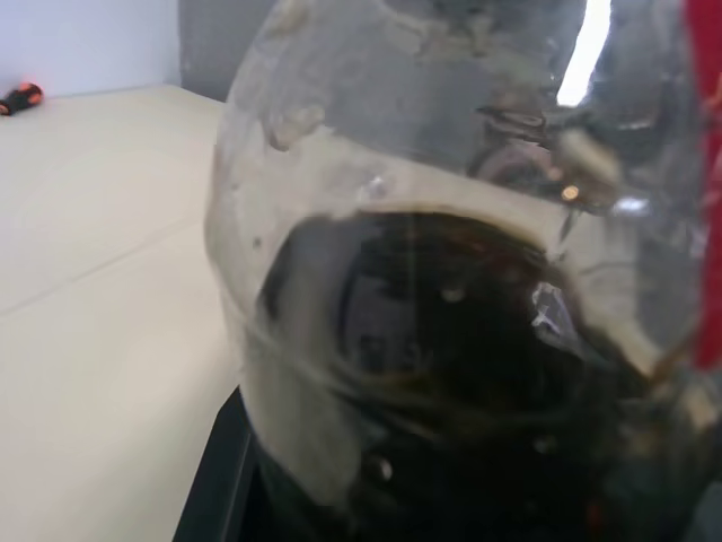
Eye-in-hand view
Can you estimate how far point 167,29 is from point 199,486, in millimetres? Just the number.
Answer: 945
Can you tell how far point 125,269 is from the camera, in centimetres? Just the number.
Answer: 34.3
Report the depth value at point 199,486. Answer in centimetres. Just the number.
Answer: 6.5
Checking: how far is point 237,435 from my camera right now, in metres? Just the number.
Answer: 0.072
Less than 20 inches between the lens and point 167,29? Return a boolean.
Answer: false
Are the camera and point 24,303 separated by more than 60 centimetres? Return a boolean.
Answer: false
